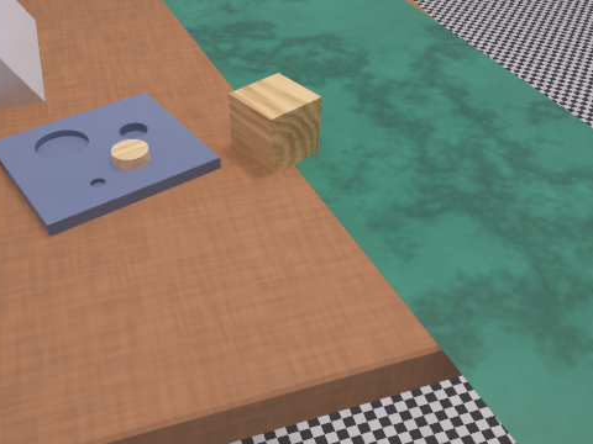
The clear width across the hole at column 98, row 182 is 0.9 cm.
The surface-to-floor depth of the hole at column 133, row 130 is 0.6 cm.
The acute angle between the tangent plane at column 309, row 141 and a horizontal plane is 90°.
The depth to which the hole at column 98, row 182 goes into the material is 0.3 cm.
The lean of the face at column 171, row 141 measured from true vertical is 90°.
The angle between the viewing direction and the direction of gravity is 50°.
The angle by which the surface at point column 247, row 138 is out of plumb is 0°.
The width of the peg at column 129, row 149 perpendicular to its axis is 2.2 cm.
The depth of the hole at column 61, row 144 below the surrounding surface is 0.5 cm.
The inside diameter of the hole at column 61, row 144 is 3.3 cm.
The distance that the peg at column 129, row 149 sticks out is 0.7 cm.
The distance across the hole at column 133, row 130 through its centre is 1.8 cm.
